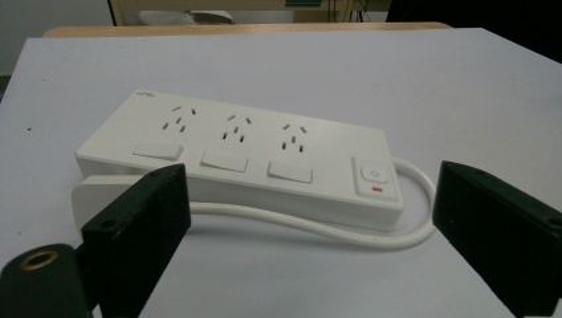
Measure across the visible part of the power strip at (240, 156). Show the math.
Real size: about 20.9 cm
Endpoints: (94, 133), (396, 182)
Size in pixels = sqrt((396 - 94)^2 + (182 - 133)^2) = 306 px
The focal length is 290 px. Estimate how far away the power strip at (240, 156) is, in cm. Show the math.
Distance from the camera = focal length * real size / size in pixels = 290 * 20.9 / 306 = 19.8 cm
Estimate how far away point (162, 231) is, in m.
0.081
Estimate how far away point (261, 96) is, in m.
0.305
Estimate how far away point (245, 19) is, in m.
2.076
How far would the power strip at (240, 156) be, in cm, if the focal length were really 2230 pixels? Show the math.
Distance from the camera = focal length * real size / size in pixels = 2230 * 20.9 / 306 = 152.3 cm
